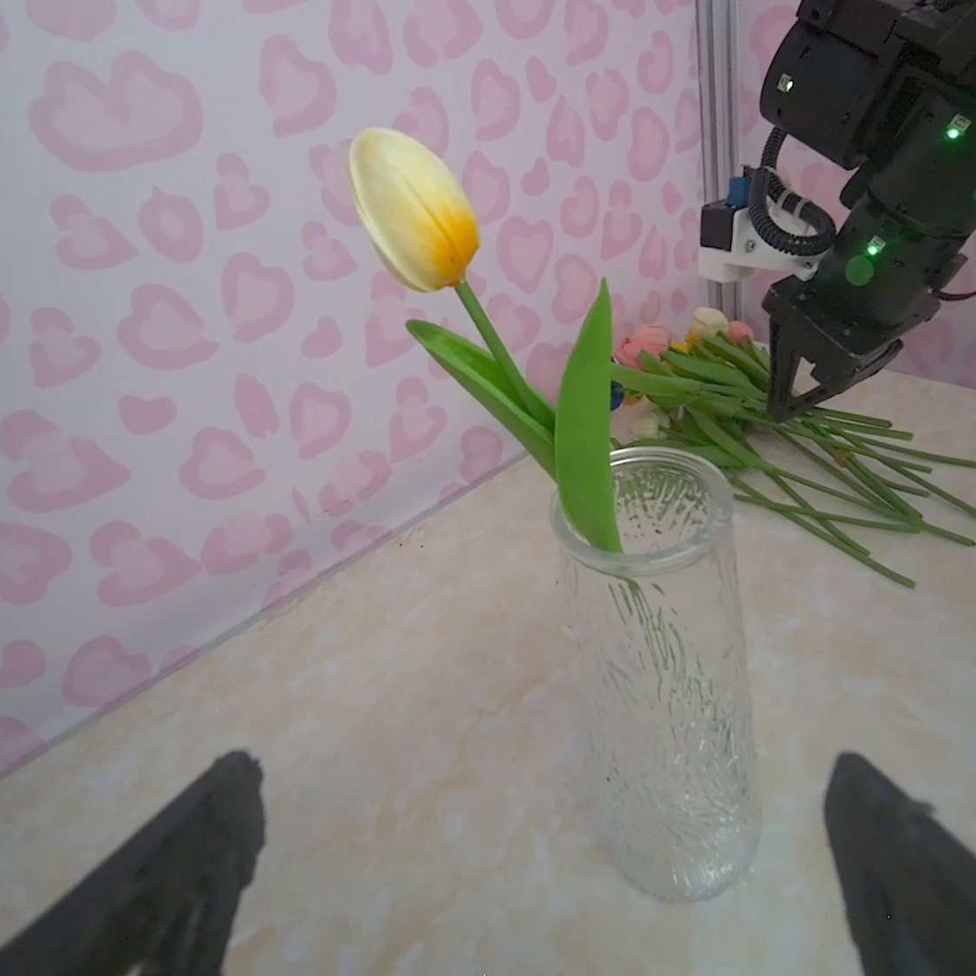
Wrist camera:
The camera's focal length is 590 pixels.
To move the vase off the picture by the shortest route, should it be slid right or left?
Options: left | right
Answer: right
If I tell the robot to shift its gripper rightward in the camera frame, will that help it reach the vase?
Options: yes | no
Answer: yes
